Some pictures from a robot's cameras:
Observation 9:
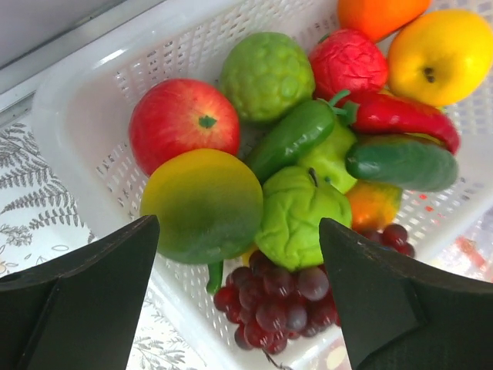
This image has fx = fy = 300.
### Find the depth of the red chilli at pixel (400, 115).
22.1cm

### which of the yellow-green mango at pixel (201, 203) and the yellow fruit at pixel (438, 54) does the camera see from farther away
the yellow fruit

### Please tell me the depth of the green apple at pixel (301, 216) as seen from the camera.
18.4cm

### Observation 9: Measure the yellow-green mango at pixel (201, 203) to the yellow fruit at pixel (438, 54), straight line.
20.7cm

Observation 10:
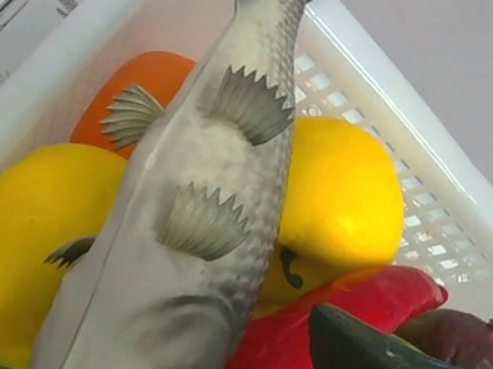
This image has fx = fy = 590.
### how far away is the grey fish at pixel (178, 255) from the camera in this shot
13.4cm

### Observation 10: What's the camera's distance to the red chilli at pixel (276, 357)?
17.5cm

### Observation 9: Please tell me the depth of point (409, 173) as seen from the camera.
22.0cm

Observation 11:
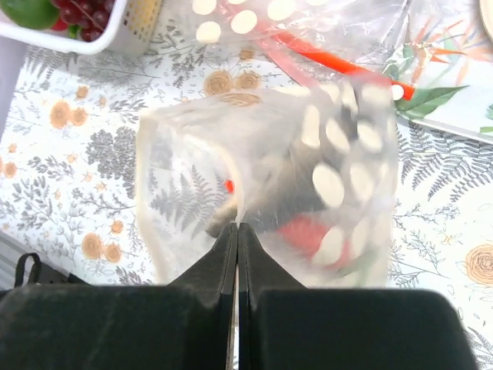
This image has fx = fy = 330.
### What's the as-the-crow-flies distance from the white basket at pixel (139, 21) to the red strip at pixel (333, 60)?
25.2cm

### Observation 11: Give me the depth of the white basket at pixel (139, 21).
41.6cm

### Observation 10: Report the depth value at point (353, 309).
19.4cm

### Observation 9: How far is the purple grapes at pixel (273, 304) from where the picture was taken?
19.5cm

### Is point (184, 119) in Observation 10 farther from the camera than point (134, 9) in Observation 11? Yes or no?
no

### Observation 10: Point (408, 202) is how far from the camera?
28.1cm

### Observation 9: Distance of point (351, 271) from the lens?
10.7cm

